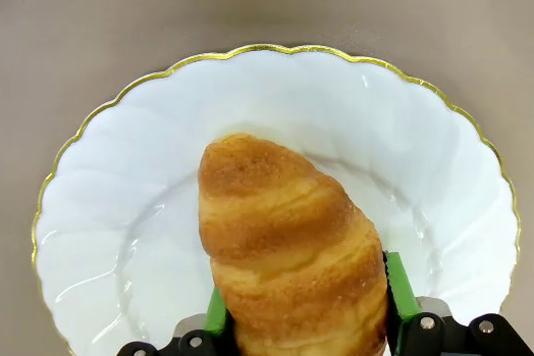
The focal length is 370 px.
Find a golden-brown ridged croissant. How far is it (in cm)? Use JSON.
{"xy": [295, 251], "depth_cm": 10.5}
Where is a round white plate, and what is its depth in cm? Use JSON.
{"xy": [120, 259], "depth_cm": 14.4}
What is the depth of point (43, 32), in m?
0.115
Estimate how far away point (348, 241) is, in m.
0.110
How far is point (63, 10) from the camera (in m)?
0.112
